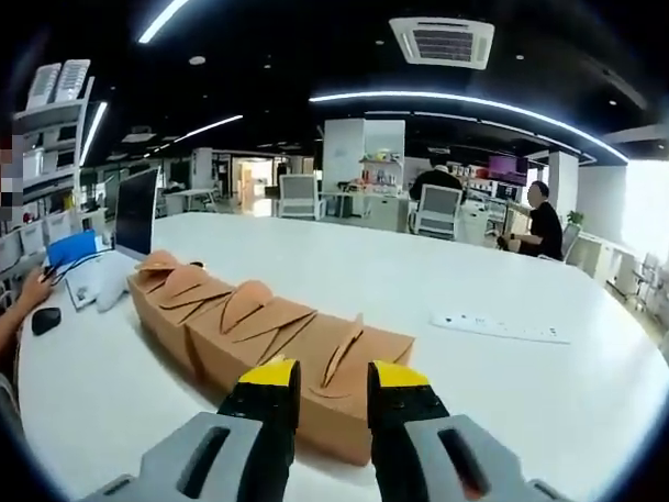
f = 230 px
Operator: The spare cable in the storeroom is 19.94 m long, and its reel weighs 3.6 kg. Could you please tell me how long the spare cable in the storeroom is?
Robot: It is 19.94 m long.
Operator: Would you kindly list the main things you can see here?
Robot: Cardboard packaging, table, monitor, mouse, chairs, people, shelves, ceiling lights.
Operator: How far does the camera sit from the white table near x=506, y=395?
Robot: roughly 0.2m
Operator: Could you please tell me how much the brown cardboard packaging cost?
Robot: I'm sorry, but the photo can't show what it cost.
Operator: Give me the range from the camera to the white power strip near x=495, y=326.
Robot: roughly 0.3m
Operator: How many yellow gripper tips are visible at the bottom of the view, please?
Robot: Two yellow tips.
